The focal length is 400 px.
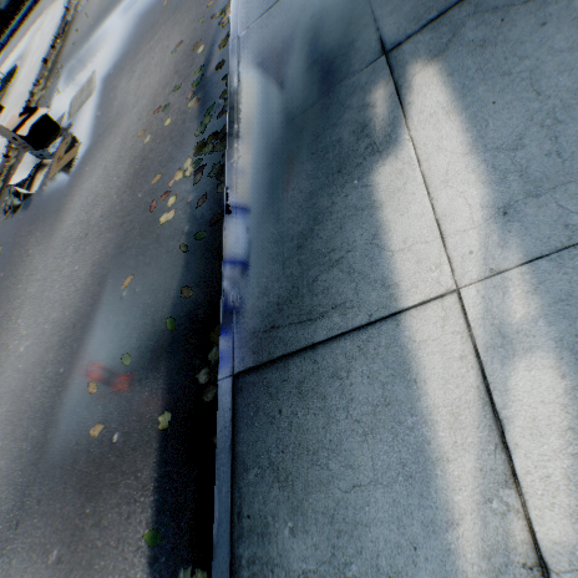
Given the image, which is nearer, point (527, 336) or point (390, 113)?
point (527, 336)

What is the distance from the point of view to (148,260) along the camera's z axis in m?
4.05

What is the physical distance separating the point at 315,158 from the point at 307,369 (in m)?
1.45

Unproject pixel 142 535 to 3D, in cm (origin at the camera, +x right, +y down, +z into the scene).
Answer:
(-93, 158, 253)

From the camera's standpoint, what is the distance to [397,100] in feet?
8.04

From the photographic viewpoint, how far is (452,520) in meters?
1.31

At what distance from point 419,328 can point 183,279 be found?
2.32m

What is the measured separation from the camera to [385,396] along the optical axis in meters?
1.68

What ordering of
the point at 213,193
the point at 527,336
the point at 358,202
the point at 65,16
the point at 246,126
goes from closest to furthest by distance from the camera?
the point at 527,336 < the point at 358,202 < the point at 246,126 < the point at 213,193 < the point at 65,16

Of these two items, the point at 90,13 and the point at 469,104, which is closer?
the point at 469,104

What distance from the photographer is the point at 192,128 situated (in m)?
4.71

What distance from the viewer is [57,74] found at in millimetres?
11532

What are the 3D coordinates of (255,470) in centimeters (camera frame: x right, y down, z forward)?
(-16, 91, 194)

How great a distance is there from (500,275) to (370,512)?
3.61 feet

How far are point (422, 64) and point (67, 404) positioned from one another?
13.2 feet

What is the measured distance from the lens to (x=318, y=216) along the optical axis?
2460mm

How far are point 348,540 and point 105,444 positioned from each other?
240cm

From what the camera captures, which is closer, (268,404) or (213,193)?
(268,404)

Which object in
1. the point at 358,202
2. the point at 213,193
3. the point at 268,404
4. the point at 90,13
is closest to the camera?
the point at 268,404

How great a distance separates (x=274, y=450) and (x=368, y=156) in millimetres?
1740

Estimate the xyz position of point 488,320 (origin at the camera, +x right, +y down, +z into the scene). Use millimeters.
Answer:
(812, 129, 1536)

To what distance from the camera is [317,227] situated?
7.95ft

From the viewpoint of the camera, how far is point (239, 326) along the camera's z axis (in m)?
2.48
